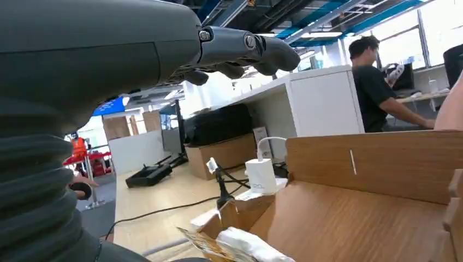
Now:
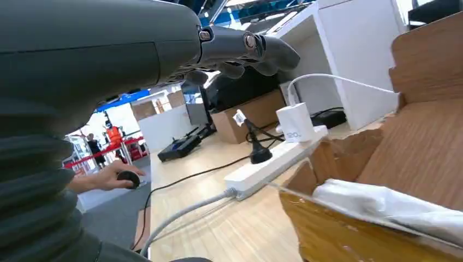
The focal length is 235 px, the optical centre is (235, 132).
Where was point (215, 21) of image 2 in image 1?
hidden
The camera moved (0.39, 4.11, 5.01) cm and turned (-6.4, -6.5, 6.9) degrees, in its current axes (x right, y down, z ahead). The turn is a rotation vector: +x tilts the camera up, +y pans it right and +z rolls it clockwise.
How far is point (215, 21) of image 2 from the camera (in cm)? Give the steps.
In image 1: hidden, so can't triangulate
Estimated depth ≈ 415.1 cm
